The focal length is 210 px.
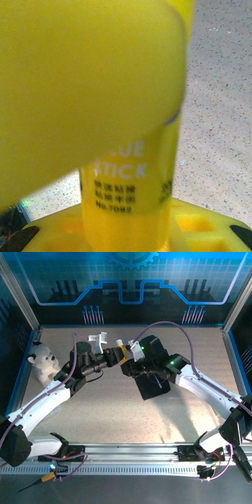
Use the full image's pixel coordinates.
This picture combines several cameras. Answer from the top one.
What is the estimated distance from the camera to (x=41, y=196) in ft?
1.402

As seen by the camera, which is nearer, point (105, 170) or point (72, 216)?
point (105, 170)

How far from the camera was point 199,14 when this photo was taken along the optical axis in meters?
0.424

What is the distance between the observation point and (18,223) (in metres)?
0.413

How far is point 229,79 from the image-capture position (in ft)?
1.141

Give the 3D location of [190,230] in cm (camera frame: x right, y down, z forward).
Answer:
(2.3, 3.7, 7.2)

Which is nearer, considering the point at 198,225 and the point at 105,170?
the point at 105,170

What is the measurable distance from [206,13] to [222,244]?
18.40 inches

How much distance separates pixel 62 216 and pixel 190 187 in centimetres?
27.8

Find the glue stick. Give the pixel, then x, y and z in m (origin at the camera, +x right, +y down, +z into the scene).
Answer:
[129,183], at (0.001, 0.012, 0.042)

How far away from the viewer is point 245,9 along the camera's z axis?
1.255ft

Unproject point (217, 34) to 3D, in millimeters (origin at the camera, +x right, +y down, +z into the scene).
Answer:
(175, -174, 388)

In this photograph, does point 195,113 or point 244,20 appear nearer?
point 195,113

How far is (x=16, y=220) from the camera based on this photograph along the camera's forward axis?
41.7cm

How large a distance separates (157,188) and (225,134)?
1.027 ft

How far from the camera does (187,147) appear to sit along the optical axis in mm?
337

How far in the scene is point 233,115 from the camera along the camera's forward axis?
32.4cm

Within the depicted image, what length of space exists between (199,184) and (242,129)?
0.109 metres
